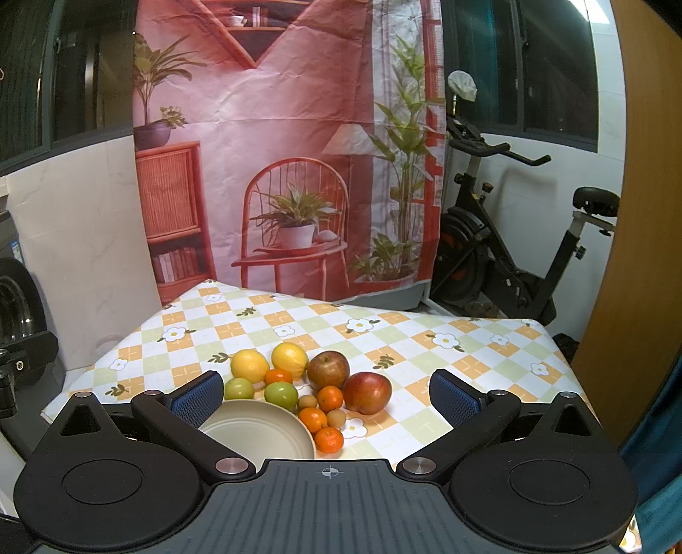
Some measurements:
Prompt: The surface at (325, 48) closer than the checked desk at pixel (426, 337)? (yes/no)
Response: No

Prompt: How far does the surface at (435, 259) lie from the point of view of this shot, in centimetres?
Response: Looks like 159.2 centimetres.

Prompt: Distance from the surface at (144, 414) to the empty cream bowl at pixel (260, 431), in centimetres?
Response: About 36.6 centimetres, straight-line.

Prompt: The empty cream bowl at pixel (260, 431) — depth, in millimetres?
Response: I'd estimate 402 millimetres.

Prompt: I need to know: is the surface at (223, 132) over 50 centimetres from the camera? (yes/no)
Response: Yes

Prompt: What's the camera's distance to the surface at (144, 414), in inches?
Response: Estimated at 2.8 inches.

